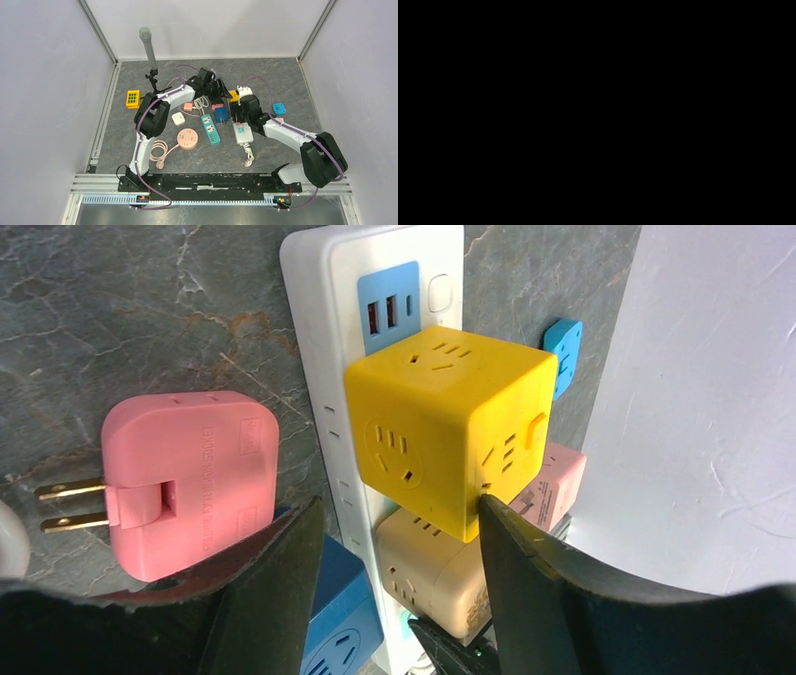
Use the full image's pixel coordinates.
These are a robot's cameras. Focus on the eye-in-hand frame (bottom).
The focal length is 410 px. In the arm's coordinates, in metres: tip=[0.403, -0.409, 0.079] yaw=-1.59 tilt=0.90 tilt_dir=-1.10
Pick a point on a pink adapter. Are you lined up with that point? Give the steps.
Pink adapter: pixel (187, 479)
Where the gripper would land if lowered vertically: (293, 446)
Gap right in the image ≈ -0.052 m
Gap up in the image ≈ 0.013 m (measured in the arm's xy plane; from this camera angle, the point appears below the landing spot)
Image right, in the arm's axes = (cos(yaw), sin(yaw)) = (cos(-1.59), sin(-1.59)) = (-0.019, -1.000)
Image up, in the arm's axes = (-sin(yaw), cos(yaw)) = (1.000, -0.019)
Move = gap right · image right + gap up · image up = -0.052 · (-0.019, -1.000) + 0.013 · (1.000, -0.019) = (0.014, 0.052) m
Goal = tip + move = (0.403, -0.409) + (0.014, 0.052) = (0.417, -0.357) m
Length of the move = √(0.014² + 0.052²) = 0.054 m
Lined up (within 0.02 m)? 0.054 ≥ 0.02, so no
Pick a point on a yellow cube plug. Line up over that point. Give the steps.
Yellow cube plug: pixel (452, 432)
Where the gripper would land if lowered vertically: (293, 446)
Gap right in the image ≈ 0.005 m
Gap up in the image ≈ 0.032 m
Image right, in the arm's axes = (cos(yaw), sin(yaw)) = (cos(-1.59), sin(-1.59)) = (-0.019, -1.000)
Image up, in the arm's axes = (-sin(yaw), cos(yaw)) = (1.000, -0.019)
Move = gap right · image right + gap up · image up = 0.005 · (-0.019, -1.000) + 0.032 · (1.000, -0.019) = (0.032, -0.006) m
Goal = tip + move = (0.403, -0.409) + (0.032, -0.006) = (0.435, -0.415) m
Length of the move = √(0.032² + (-0.006)²) = 0.033 m
Lined up already (within 0.02 m)? 0.033 ≥ 0.02, so no
